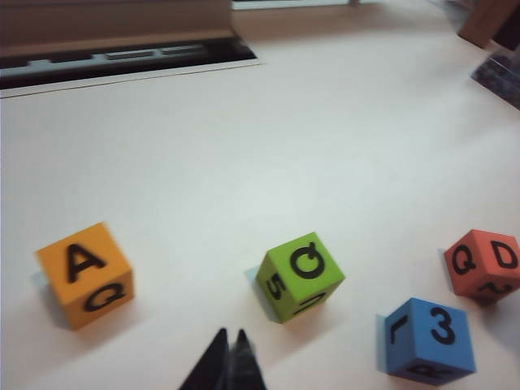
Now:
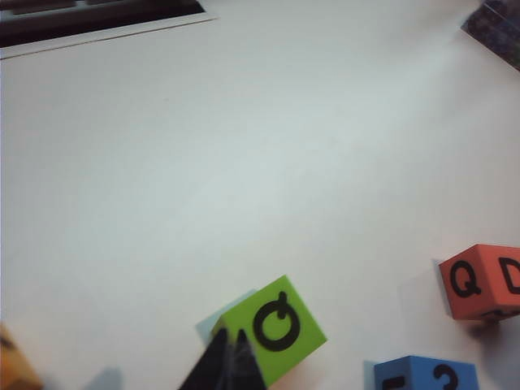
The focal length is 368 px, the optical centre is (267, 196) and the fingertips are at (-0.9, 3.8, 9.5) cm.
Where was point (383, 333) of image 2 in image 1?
[393, 297]
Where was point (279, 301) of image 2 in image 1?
[310, 248]
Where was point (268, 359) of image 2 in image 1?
[301, 283]
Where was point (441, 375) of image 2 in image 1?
[437, 314]
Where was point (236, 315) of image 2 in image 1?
[277, 253]
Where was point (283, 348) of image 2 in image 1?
[312, 278]
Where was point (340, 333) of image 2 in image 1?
[357, 290]
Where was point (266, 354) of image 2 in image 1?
[300, 279]
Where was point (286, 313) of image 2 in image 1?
[314, 256]
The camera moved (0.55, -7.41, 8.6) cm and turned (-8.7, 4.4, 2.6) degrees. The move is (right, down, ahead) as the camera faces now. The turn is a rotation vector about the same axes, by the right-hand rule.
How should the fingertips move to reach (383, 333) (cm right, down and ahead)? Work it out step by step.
Match in image 1: (393, 297)
Lens distortion: small
With the camera's turn undone = (393, 297) rotated by (8.7, -4.4, -2.6) degrees = (362, 232)
Disparity in y = 232 - 333 = -101 px
Pixels from centre = 232 - 196 = 36 px
Depth = (focal length × move down - pixels from centre × move ahead) / disparity = (368 × (-7.41) - 36 × 8.6) / (-101) = (-2726.88 - 309.6) / (-101) = -3036.48 / (-101) = 30.1 cm
Right of the camera = (x - centre x) × depth / focal length = (383 - 267) × 30.1 / 368 = 9.5 cm
Down from the camera = (y - centre y) × depth / focal length = (333 - 196) × 30.1 / 368 = 11.2 cm
From the fingertips = (right, down, depth) - fingertips = (9.5, 11.2, 30.1) - (-0.9, 3.8, 9.5) = (10.4, 7.4, 20.6) cm
Between the fingers? no
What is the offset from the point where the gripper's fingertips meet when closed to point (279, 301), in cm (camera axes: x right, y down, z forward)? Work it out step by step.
Match in image 1: (310, 248)
Lens distortion: small
With the camera's turn undone = (310, 248) rotated by (8.7, -4.4, -2.6) degrees = (282, 190)
Disparity in y = 190 - 301 = -111 px
Pixels from centre = 190 - 196 = -6 px
Depth = (focal length × move down - pixels from centre × move ahead) / disparity = (368 × (-7.41) - (-6) × 8.6) / (-111) = (-2726.88 - (-51.6)) / (-111) = -2675.28 / (-111) = 24.1 cm
Right of the camera = (x - centre x) × depth / focal length = (279 - 267) × 24.1 / 368 = 0.8 cm
Down from the camera = (y - centre y) × depth / focal length = (301 - 196) × 24.1 / 368 = 6.9 cm
From the fingertips = (right, down, depth) - fingertips = (0.8, 6.9, 24.1) - (-0.9, 3.8, 9.5) = (1.7, 3.1, 14.6) cm
Between the fingers? no
